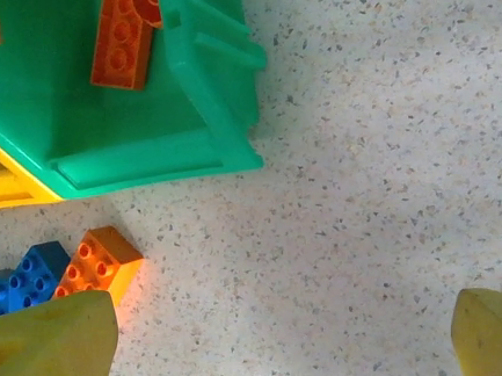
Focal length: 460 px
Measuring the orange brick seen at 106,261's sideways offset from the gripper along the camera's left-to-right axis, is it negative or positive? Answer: Negative
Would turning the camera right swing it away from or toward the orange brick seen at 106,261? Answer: Away from
